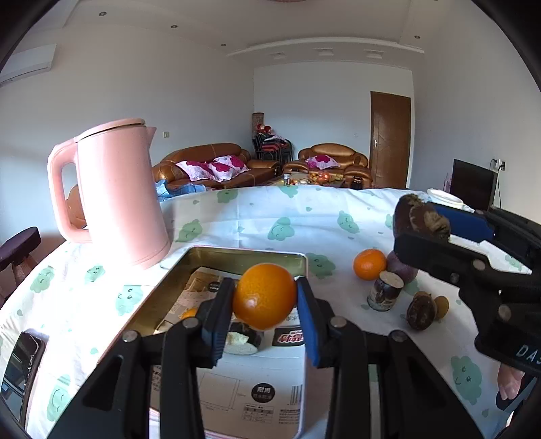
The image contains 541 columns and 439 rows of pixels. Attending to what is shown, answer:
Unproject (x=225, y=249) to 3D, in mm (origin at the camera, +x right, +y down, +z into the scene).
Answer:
(-49, 23, 252)

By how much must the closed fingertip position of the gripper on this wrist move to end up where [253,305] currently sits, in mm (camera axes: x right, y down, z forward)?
(-6, 3, -31)

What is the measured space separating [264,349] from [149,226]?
24.3 cm

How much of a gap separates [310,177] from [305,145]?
2.345 m

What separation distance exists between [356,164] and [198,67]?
325.2cm

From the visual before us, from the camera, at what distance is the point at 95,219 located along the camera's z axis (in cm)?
22.9

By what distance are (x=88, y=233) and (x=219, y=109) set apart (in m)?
3.752

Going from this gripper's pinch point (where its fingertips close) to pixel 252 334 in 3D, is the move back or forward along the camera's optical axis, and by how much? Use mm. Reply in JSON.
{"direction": "forward", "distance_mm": 20}

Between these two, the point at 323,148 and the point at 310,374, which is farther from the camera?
the point at 323,148

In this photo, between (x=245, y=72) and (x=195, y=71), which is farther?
(x=245, y=72)

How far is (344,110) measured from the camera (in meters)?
3.454

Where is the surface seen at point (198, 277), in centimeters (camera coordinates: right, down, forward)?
(-8.7, 6.2, 25.9)

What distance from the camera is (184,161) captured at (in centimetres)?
234.8

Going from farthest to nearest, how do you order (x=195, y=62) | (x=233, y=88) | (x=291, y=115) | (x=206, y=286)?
1. (x=291, y=115)
2. (x=233, y=88)
3. (x=195, y=62)
4. (x=206, y=286)

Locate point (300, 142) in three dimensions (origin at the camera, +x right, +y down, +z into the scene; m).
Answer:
(0.759, -1.898, 4.088)

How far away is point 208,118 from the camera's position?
10.056 feet

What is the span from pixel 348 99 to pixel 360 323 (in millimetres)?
4469

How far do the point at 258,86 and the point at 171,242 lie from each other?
16.105ft

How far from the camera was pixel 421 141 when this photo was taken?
2.732 m

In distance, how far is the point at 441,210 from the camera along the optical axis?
9.6 cm

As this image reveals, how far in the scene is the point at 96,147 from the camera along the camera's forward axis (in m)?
0.191

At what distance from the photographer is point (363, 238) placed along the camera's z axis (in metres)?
0.358

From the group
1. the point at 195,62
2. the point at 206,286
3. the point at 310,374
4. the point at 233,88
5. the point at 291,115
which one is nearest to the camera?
the point at 310,374

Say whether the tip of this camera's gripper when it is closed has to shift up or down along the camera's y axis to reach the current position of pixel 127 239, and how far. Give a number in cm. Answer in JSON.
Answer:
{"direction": "up", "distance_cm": 2.2}

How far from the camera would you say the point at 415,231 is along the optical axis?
0.088 m

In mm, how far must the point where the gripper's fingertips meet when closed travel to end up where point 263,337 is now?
85
